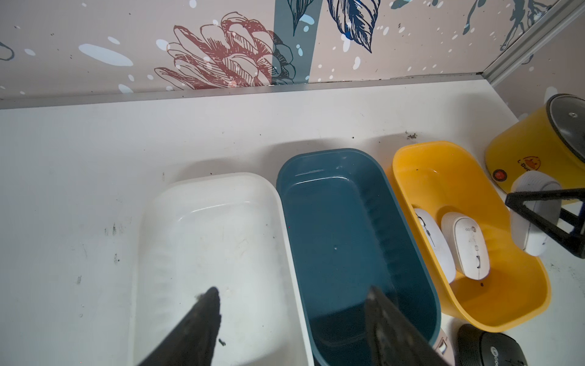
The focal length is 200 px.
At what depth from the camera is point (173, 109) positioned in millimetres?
371

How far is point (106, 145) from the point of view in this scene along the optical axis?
0.325m

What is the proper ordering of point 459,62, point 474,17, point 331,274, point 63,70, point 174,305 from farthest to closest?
1. point 459,62
2. point 474,17
3. point 63,70
4. point 331,274
5. point 174,305

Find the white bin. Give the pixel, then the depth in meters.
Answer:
(205, 228), 0.292 meters

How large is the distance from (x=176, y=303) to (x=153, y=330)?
1.45 inches

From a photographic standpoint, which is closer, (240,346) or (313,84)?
(240,346)

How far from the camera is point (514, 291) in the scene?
0.297 metres

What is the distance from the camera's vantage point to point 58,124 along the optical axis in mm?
326

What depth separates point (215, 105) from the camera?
1.277 feet

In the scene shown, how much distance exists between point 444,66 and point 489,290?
0.521m

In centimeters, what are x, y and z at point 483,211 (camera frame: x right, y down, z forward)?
(32.1, 5.1, 34.2)

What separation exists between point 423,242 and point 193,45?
0.465 m

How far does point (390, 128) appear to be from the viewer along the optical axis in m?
0.438

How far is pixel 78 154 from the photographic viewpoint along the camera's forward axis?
311 mm

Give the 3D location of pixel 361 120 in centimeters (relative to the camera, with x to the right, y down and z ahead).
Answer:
(14.9, -11.4, 43.3)

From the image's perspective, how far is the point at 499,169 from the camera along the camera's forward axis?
405mm

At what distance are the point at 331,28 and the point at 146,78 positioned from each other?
36.3 centimetres

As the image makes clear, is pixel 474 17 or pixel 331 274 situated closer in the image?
pixel 331 274
